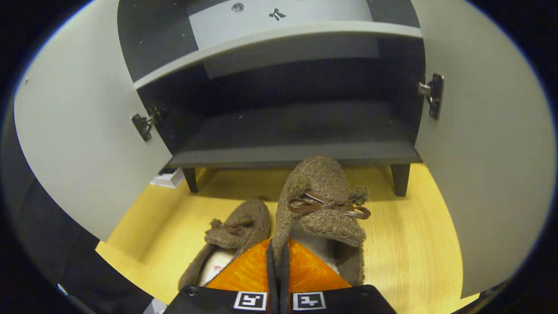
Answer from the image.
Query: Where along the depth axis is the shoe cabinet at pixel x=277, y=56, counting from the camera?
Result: In this image, the depth of the shoe cabinet at pixel x=277, y=56 is roughly 17.2 inches.
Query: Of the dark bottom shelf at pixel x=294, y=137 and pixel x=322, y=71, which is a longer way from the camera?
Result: Seen from the camera, of the dark bottom shelf at pixel x=294, y=137 and pixel x=322, y=71 the further one is pixel x=322, y=71.
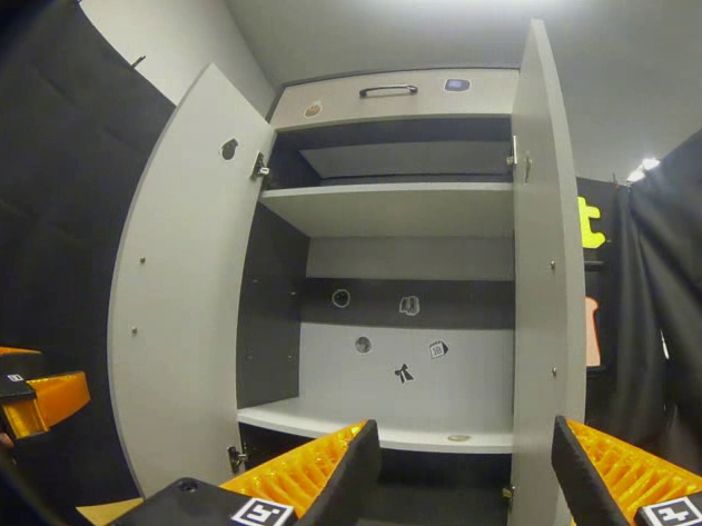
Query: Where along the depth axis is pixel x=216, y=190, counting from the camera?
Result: In this image, the depth of pixel x=216, y=190 is roughly 21.3 inches.
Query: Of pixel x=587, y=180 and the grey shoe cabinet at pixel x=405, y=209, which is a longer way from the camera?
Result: Seen from the camera, of pixel x=587, y=180 and the grey shoe cabinet at pixel x=405, y=209 the further one is pixel x=587, y=180.
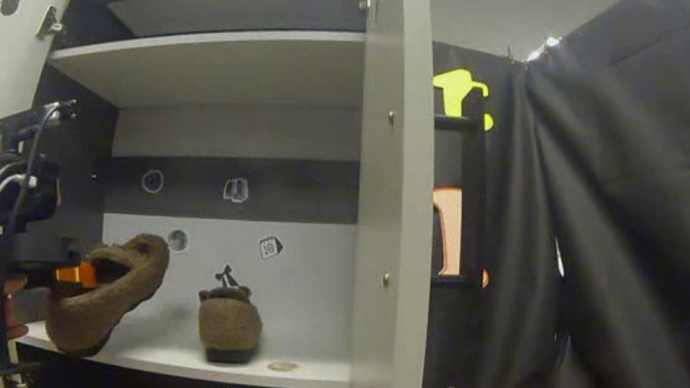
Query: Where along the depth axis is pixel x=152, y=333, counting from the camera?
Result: In this image, the depth of pixel x=152, y=333 is roughly 21.9 inches.
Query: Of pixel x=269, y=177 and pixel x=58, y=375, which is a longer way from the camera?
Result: Seen from the camera, of pixel x=269, y=177 and pixel x=58, y=375 the further one is pixel x=269, y=177.
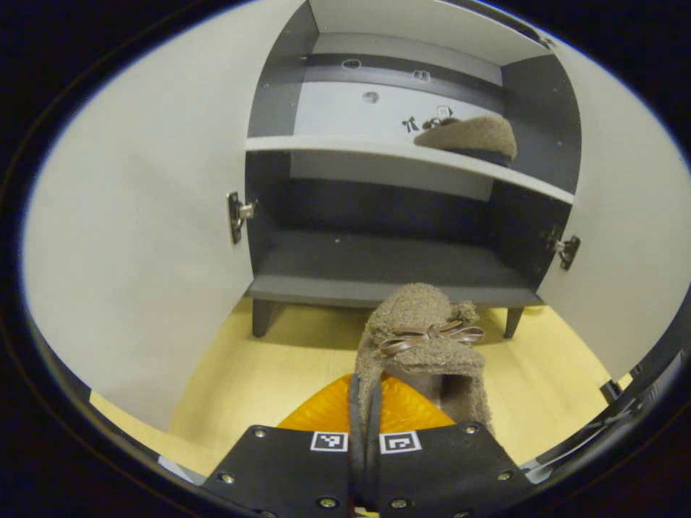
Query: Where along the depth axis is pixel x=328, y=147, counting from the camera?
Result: In this image, the depth of pixel x=328, y=147 is roughly 8.4 inches.
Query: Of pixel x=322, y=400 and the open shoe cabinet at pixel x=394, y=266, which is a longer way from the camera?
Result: Seen from the camera, of pixel x=322, y=400 and the open shoe cabinet at pixel x=394, y=266 the further one is the open shoe cabinet at pixel x=394, y=266.
